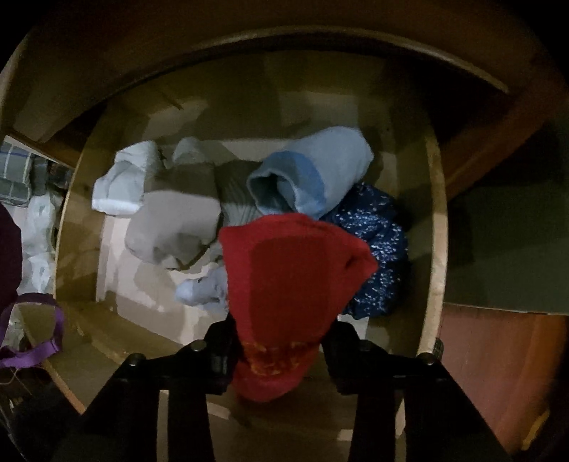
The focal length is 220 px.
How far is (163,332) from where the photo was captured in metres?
0.18

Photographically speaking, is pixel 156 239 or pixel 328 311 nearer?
pixel 328 311

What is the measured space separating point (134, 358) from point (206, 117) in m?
0.25

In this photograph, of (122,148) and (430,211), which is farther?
(122,148)

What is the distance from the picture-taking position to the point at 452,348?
13.38 inches

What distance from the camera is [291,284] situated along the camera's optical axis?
78mm

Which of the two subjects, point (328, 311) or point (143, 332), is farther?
point (143, 332)

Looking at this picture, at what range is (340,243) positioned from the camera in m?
0.08

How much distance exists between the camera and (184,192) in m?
0.14

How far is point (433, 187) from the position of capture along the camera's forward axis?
0.10 metres

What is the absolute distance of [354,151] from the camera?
0.13 meters

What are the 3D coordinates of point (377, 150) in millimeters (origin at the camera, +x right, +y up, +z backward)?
(87, 77, -185)

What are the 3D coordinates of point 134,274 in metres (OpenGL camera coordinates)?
(-0.166, -0.046, -0.200)

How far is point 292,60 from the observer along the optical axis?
0.16 meters

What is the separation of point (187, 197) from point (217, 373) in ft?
0.38

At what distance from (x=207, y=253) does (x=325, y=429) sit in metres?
0.17

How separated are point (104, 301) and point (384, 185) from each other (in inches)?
13.60
